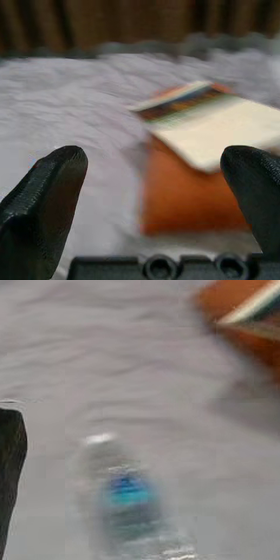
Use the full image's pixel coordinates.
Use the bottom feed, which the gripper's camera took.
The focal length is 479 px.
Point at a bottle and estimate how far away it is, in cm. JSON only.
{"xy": [137, 544], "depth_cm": 41.4}
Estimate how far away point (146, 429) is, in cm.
54.6
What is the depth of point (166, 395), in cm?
59.0
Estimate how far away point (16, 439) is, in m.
0.100
